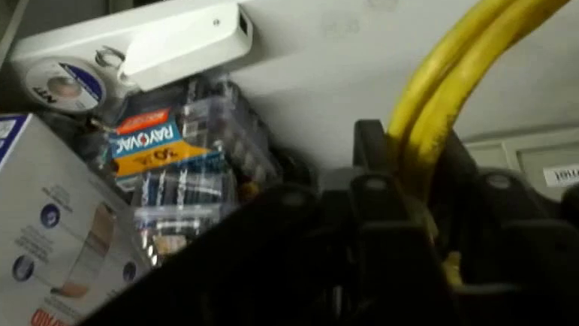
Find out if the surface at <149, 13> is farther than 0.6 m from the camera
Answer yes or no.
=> No.
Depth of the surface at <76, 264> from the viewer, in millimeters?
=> 348 mm.
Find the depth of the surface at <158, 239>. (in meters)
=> 0.312 m.
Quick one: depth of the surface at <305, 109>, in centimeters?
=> 38.8 cm.
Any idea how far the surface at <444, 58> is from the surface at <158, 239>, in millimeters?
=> 219 mm.
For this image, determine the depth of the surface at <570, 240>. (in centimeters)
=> 9.9 cm.
